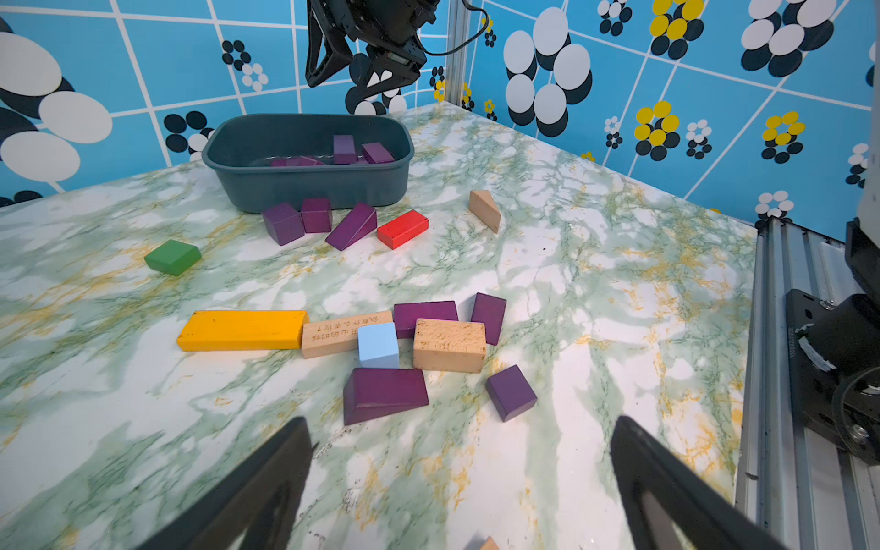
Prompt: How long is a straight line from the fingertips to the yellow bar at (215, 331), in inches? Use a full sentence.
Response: The distance from the fingertips to the yellow bar at (215, 331) is 10.0 in.

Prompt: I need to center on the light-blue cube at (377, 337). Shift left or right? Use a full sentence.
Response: Aligning the TCP with the light-blue cube at (377, 337) requires a shift to the left.

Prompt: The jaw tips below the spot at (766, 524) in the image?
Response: Nope.

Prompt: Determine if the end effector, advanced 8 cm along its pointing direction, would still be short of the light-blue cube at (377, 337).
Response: Yep

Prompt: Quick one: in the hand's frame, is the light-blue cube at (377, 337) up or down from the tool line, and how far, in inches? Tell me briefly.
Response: Go 3.1 in down.

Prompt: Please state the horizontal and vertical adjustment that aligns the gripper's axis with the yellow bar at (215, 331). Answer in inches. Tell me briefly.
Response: Move the gripper 7.8 in left and 3.0 in down.

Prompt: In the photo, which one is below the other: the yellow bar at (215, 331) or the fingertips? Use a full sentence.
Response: In the photo, the fingertips are below the yellow bar at (215, 331).

